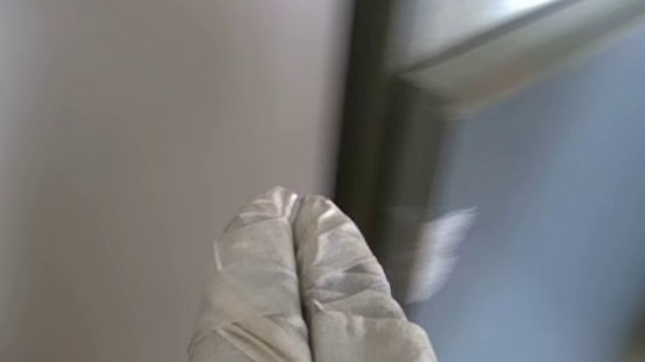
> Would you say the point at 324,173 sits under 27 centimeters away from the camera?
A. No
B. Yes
A
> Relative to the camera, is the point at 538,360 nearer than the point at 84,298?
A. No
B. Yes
A
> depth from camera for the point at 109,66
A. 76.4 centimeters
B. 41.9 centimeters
B
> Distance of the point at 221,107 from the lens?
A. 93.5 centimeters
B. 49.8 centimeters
B
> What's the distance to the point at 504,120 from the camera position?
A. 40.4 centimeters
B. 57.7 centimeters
B
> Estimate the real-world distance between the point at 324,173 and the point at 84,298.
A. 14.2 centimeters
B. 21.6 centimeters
B
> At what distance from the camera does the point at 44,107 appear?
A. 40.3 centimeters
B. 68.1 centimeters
A
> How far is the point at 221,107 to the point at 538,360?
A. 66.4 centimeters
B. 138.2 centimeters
A
